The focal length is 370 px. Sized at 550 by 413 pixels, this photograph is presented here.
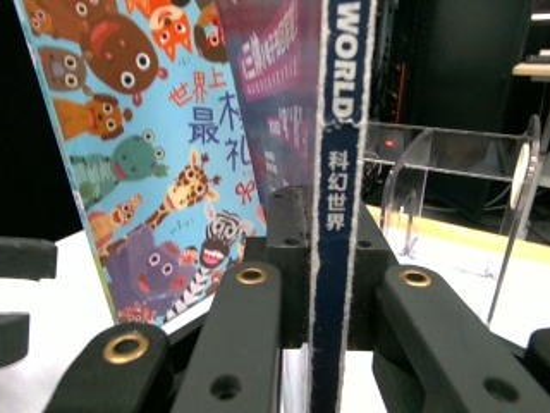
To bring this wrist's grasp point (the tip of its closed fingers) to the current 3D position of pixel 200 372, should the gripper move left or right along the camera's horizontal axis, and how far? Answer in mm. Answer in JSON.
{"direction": "left", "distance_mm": 21}

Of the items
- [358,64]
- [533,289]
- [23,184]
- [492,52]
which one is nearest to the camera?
[358,64]

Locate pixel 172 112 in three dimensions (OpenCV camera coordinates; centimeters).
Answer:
(-7.1, -6.5, 26.2)

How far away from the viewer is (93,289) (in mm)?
348

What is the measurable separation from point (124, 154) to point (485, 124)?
155.5 centimetres

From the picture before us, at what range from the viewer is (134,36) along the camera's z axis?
23.0 centimetres

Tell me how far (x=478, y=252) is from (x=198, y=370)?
38.8 centimetres

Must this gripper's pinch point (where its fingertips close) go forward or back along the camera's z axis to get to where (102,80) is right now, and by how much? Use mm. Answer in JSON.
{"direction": "forward", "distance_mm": 111}

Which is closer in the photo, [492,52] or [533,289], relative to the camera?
[533,289]

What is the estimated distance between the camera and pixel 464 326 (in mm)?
60

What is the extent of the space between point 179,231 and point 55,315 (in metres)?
0.14

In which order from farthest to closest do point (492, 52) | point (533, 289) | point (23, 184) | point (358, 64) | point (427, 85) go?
point (427, 85) > point (492, 52) > point (23, 184) > point (533, 289) > point (358, 64)

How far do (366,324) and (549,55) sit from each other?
1.68m

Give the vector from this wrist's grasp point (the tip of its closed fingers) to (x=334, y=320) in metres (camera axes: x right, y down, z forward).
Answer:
(0.000, 0.014, -0.044)

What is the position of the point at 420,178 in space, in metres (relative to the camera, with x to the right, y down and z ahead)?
(0.145, -0.028, 0.369)

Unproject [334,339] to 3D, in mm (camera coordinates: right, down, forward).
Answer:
(11, 25, 70)

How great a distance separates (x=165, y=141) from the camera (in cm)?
26.3

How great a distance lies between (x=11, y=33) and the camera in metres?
0.79

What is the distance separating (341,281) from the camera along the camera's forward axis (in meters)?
0.07

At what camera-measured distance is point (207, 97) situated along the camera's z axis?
278mm

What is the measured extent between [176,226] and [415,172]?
22.7 cm

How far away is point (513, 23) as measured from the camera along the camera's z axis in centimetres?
129.6

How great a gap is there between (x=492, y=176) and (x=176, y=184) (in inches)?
10.92

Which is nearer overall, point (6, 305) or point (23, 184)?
point (6, 305)

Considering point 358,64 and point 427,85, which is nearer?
point 358,64

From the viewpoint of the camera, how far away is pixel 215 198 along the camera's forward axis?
1.015 ft

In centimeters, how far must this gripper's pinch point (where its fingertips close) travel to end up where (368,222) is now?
2.5
